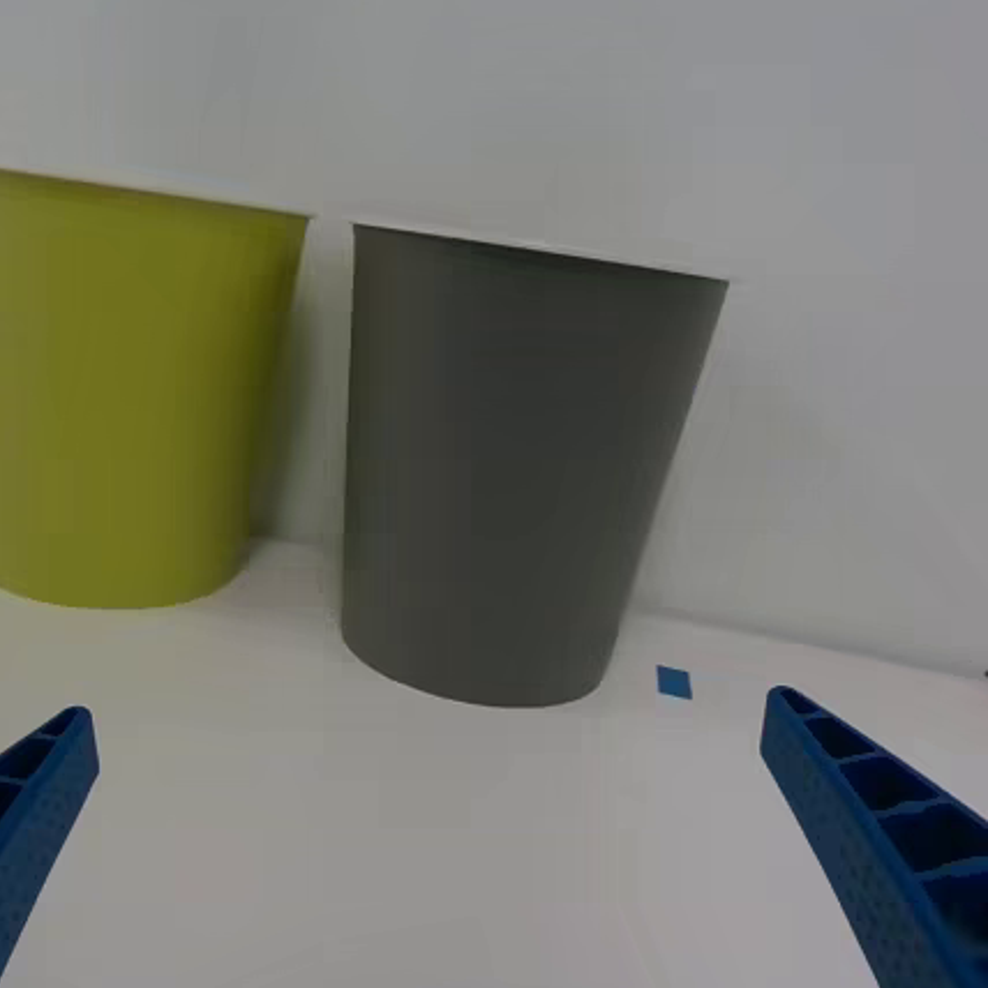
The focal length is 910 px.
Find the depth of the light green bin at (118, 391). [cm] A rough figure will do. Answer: 46 cm
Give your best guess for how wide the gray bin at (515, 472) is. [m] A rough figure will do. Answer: 0.16 m
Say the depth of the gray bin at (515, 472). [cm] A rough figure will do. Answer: 42 cm
